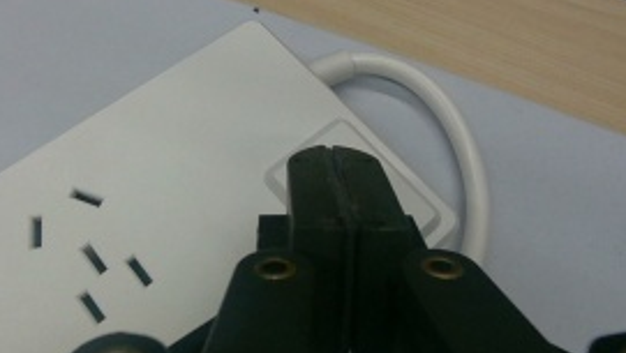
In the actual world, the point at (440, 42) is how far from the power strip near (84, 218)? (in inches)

Around 6.5in

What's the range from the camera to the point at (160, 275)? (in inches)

Around 4.5in

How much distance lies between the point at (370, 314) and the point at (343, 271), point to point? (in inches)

Around 0.3in

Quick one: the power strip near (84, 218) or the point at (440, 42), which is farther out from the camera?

The point at (440, 42)

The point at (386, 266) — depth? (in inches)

Around 3.1in

